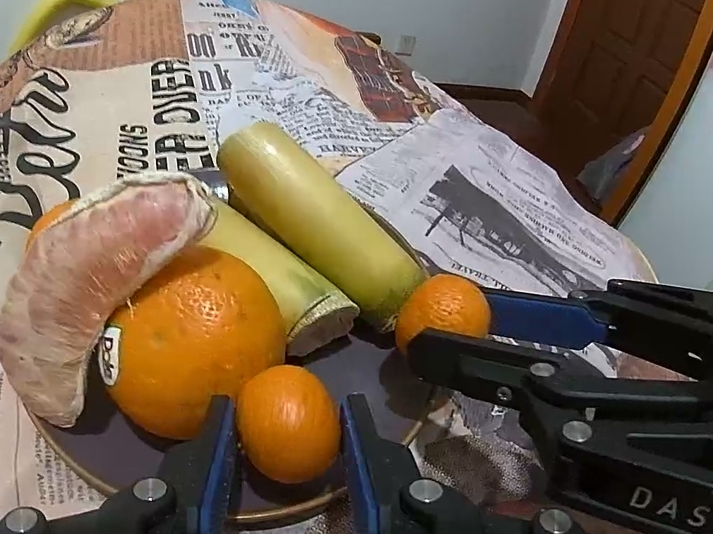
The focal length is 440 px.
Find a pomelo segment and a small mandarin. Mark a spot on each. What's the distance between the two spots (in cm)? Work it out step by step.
Pomelo segment: at (87, 295), depth ≈ 12.2 cm
Small mandarin: at (288, 429), depth ≈ 10.7 cm
Gap in the image plane ≈ 7.1 cm
Depth gap = 12.2 - 10.7 = 1.5 cm
Total distance = sqrt(gap in the image plane^2 + depth gap^2) = sqrt(7.1^2 + 1.5^2) = 7.3 cm
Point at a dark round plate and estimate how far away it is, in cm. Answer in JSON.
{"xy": [122, 454], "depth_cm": 14.2}
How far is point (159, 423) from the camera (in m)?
0.129
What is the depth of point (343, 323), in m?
0.178
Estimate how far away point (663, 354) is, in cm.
11.3
